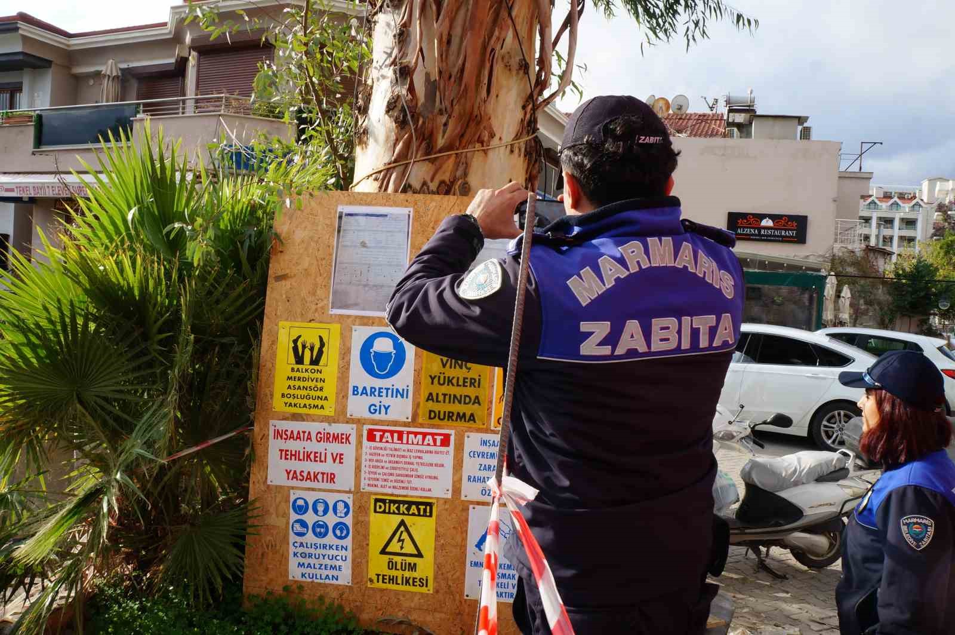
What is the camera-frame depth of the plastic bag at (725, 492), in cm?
534.4
